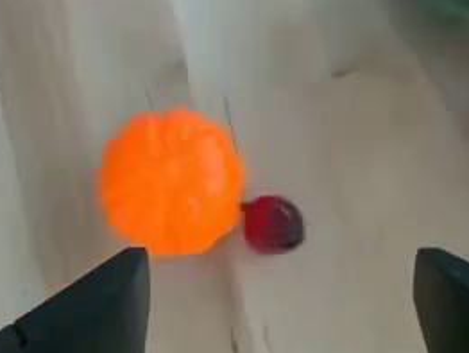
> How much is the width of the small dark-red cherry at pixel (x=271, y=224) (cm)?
2.2 centimeters
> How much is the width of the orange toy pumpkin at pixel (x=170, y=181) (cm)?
4.9 centimeters
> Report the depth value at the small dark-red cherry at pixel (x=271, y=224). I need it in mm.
Roughly 207 millimeters from the viewpoint.
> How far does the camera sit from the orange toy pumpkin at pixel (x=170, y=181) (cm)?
I'd say 19.2 centimeters.
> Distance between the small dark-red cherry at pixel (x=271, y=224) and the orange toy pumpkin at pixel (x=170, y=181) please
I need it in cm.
It comes to 4.0 centimeters.
